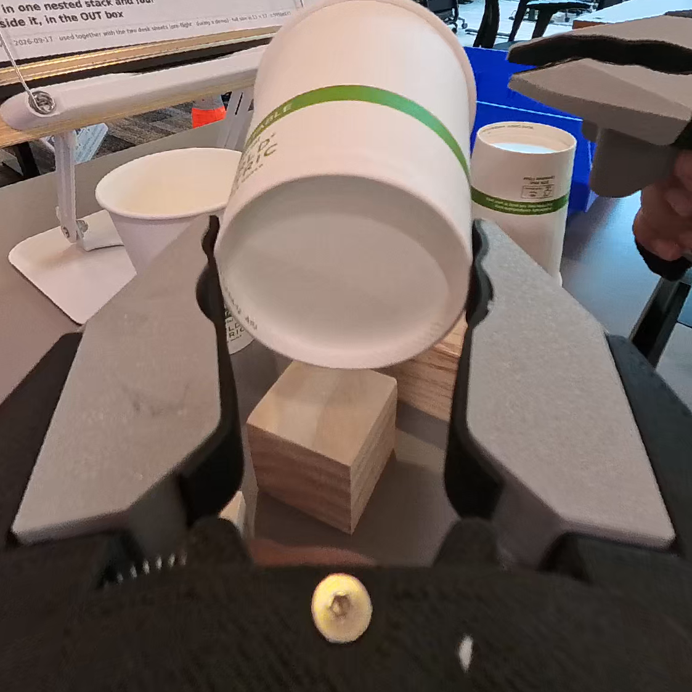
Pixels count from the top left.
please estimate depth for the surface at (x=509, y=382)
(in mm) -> 82 millimeters
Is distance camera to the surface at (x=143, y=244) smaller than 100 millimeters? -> no
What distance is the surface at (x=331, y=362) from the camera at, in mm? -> 131 millimeters
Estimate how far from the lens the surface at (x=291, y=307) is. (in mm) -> 122 millimeters
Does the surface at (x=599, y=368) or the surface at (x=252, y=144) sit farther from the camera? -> the surface at (x=252, y=144)
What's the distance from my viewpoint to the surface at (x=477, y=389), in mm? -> 81 millimeters
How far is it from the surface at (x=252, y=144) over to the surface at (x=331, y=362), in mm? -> 59 millimeters
